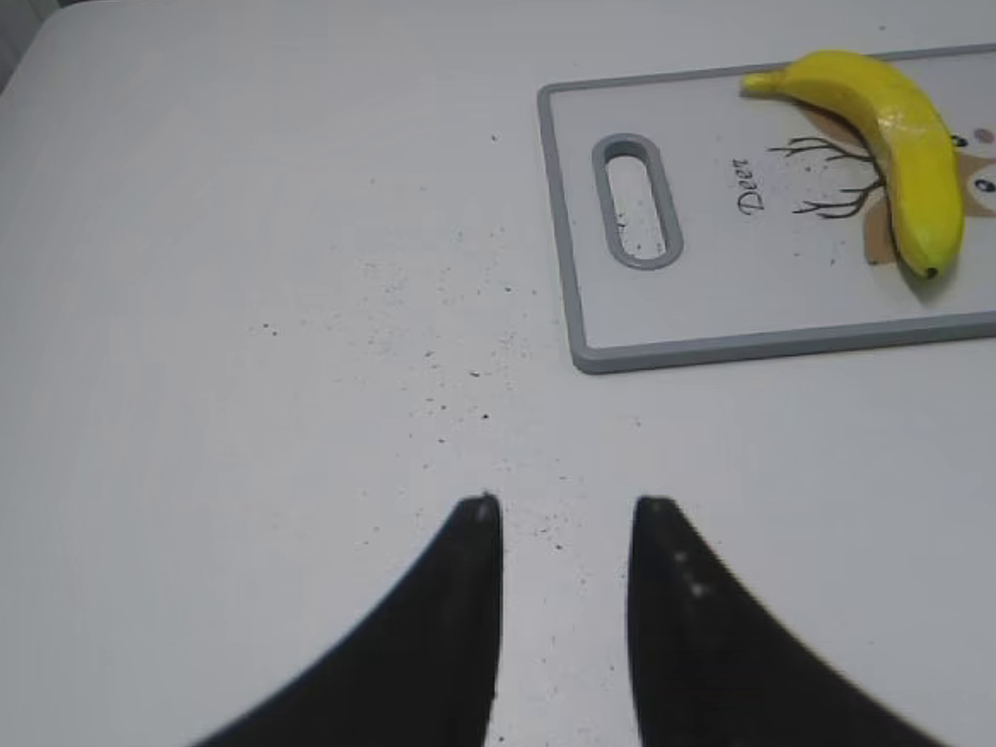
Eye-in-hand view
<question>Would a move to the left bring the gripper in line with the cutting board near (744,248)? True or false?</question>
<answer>False</answer>
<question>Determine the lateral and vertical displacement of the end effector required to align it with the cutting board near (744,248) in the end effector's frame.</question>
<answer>Right: 9.8 centimetres and down: 3.8 centimetres</answer>
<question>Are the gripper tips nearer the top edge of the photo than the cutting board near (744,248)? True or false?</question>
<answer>False</answer>
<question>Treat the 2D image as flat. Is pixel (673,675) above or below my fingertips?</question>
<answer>Below</answer>
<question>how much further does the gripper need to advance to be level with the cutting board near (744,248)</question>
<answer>33.1 centimetres</answer>
